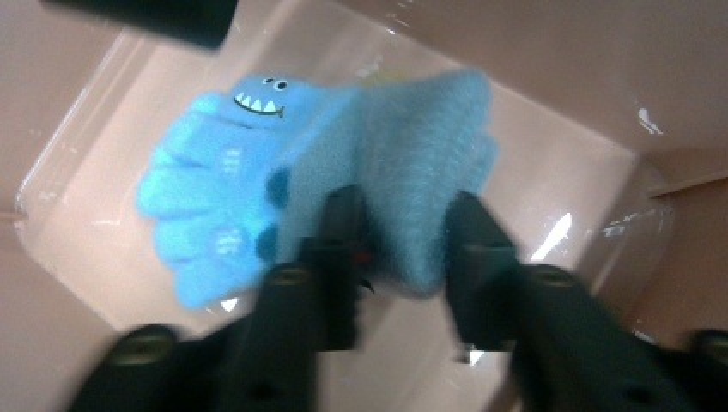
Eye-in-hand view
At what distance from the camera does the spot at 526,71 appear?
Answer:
13.5 cm
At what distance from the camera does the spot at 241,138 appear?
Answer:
12.5 cm
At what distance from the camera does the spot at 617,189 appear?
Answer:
13.6 cm
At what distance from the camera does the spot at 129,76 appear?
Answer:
17.7 cm
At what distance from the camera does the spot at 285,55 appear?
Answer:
16.5 cm
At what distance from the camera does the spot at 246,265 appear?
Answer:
11.1 cm
